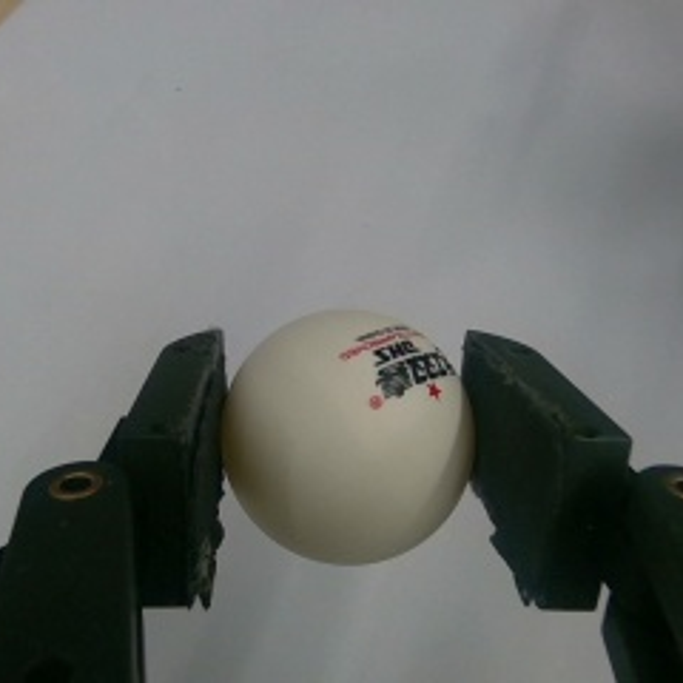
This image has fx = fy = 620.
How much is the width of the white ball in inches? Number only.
1.3
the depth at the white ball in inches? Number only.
2.8
